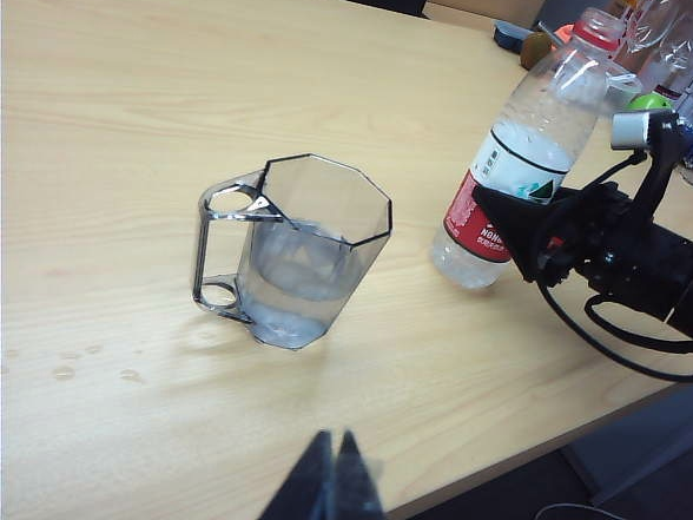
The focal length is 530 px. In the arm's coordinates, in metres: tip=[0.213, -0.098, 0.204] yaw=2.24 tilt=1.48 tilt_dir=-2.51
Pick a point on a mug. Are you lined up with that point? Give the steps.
Mug: at (318, 218)
Where the gripper would land if it went straight down: below the picture
Offset right in the picture ≈ -0.003 m
Offset up in the picture ≈ 0.233 m
Picture right, in the arm's axes = (cos(yaw), sin(yaw)) = (cos(2.24), sin(2.24)) = (-0.620, 0.784)
Picture up, in the arm's axes = (-sin(yaw), cos(yaw)) = (-0.784, -0.620)
Move = offset right · picture right + offset up · picture up = -0.003 · (-0.620, 0.784) + 0.233 · (-0.784, -0.620) = (-0.181, -0.147) m
Goal = tip + move = (0.213, -0.098) + (-0.181, -0.147) = (0.032, -0.245) m
Length of the move = √((-0.181)² + (-0.147)²) = 0.233 m
Lined up (within 0.02 m)? 0.233 ≥ 0.02, so no
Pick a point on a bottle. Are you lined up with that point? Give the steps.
Bottle: at (540, 131)
Where the gripper would land if it went straight down: below the picture
Offset right in the picture ≈ 0.131 m
Offset up in the picture ≈ 0.302 m
Picture right, in the arm's axes = (cos(yaw), sin(yaw)) = (cos(2.24), sin(2.24)) = (-0.620, 0.784)
Picture up, in the arm's axes = (-sin(yaw), cos(yaw)) = (-0.784, -0.620)
Move = offset right · picture right + offset up · picture up = 0.131 · (-0.620, 0.784) + 0.302 · (-0.784, -0.620) = (-0.318, -0.085) m
Goal = tip + move = (0.213, -0.098) + (-0.318, -0.085) = (-0.105, -0.183) m
Length of the move = √((-0.318)² + (-0.085)²) = 0.329 m
Lined up (within 0.02 m)? 0.329 ≥ 0.02, so no
